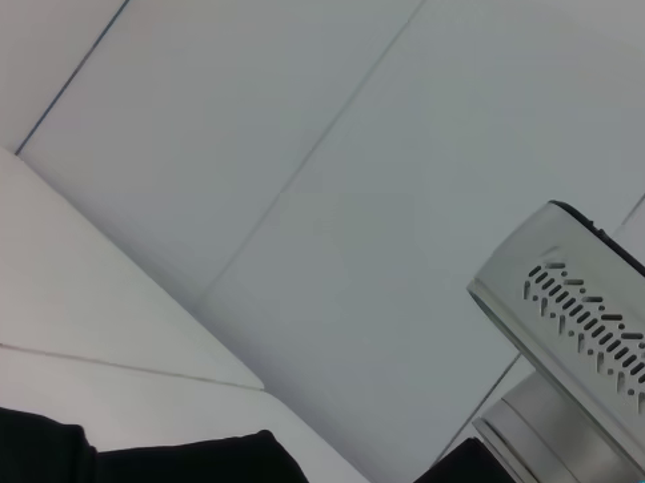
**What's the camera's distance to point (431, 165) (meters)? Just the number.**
1.043

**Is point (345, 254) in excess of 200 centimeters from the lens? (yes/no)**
No.

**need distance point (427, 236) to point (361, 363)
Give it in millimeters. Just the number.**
182

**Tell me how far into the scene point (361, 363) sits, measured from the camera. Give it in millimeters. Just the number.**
1022

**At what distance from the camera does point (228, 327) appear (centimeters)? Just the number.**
109.6

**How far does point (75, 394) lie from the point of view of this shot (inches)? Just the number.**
23.4

